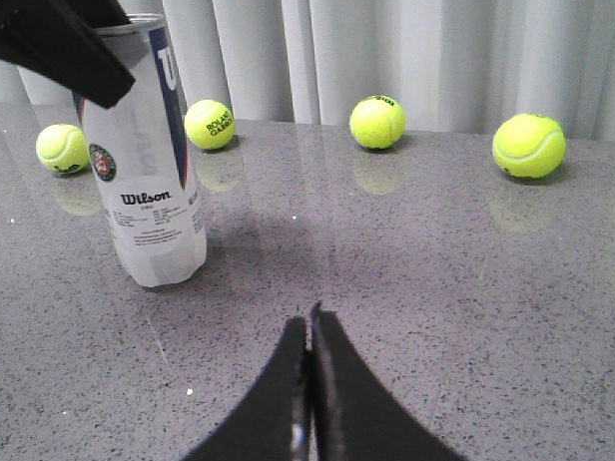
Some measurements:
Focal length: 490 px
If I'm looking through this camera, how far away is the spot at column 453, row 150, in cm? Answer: 60.6 cm.
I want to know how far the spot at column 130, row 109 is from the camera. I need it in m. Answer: 0.327 m.
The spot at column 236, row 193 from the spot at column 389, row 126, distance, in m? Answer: 0.202 m.
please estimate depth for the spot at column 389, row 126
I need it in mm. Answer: 594 mm.
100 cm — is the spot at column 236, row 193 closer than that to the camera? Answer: Yes.
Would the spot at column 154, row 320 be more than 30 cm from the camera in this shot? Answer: Yes.
